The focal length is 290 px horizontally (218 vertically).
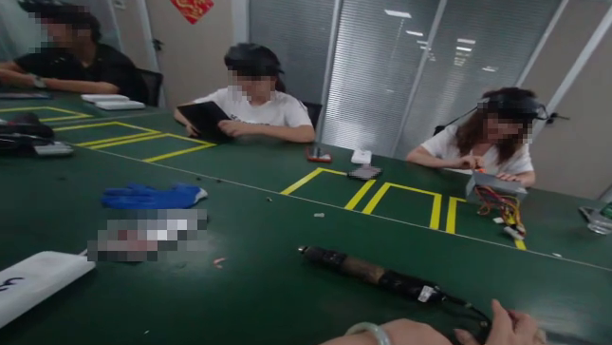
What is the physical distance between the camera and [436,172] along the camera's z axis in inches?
43.84

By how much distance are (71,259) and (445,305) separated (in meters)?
0.53

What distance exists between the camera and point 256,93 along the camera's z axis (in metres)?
1.38

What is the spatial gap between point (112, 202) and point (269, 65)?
0.97 m

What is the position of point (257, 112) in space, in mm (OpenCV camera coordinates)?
(-193, -342, 1467)

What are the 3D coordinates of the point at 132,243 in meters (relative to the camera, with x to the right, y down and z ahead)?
(-0.276, 0.158, 0.530)

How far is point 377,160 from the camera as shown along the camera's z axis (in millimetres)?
1129

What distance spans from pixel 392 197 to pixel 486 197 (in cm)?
26.2

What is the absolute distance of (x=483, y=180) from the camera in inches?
33.34

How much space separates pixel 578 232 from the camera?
71.8 centimetres

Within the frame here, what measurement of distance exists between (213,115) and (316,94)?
17.988ft

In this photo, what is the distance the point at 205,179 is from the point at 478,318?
0.73m

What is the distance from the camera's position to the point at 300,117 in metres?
1.37

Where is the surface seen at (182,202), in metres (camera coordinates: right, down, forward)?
(-0.246, 0.086, 0.666)

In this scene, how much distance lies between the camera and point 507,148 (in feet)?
3.66

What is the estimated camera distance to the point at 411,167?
112.3 centimetres

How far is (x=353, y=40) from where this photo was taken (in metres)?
3.05
